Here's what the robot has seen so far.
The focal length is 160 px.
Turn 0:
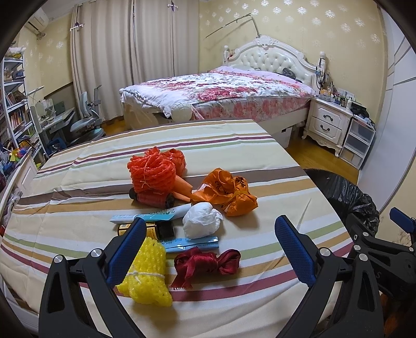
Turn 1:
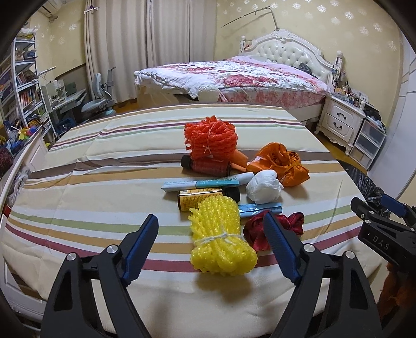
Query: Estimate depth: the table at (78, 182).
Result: 21 cm
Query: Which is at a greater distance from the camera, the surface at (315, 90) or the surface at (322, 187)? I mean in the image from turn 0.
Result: the surface at (315, 90)
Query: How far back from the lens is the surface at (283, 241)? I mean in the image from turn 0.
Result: 9 cm
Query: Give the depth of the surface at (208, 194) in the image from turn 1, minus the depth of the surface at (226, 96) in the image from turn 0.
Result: -63 cm
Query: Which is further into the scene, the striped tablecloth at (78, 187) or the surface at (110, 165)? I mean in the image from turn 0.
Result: the surface at (110, 165)
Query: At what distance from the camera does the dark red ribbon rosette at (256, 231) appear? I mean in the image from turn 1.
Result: 14 cm
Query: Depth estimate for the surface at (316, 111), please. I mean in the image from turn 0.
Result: 141 cm
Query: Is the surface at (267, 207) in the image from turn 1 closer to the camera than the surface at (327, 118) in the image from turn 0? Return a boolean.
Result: true
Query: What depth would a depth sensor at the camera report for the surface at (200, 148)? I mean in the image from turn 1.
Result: 20 cm
